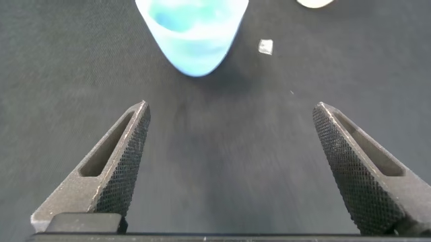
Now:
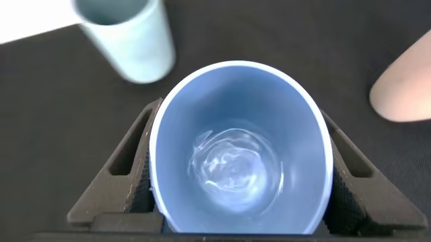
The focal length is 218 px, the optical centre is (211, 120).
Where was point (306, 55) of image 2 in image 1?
out of view
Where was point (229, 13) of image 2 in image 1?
out of view
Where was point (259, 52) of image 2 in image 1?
out of view
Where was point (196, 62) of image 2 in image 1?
out of view
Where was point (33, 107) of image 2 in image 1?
out of view
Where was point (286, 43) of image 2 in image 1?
out of view
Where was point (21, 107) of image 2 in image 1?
out of view
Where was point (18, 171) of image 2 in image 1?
out of view
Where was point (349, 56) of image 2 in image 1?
out of view
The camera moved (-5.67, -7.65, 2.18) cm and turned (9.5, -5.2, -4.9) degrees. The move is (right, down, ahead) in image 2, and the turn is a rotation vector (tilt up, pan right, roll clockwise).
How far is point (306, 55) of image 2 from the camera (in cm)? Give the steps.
Same point in image 1: out of view, so can't triangulate
Estimated depth ≈ 26.8 cm
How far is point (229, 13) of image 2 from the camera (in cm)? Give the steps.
Same point in image 1: out of view, so can't triangulate
Estimated depth ≈ 29.1 cm
